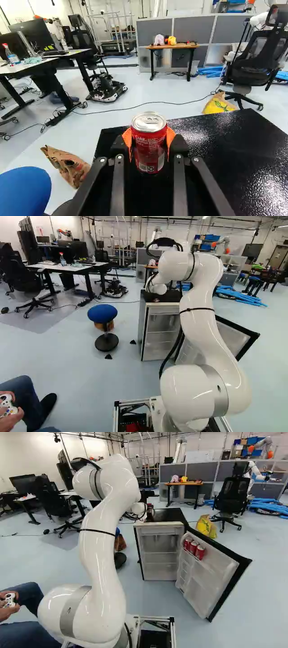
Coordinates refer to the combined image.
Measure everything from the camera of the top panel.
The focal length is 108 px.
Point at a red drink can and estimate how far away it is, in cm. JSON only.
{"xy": [149, 146], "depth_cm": 16.5}
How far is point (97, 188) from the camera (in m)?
0.105
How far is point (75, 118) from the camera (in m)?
1.633
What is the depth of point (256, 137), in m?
0.257
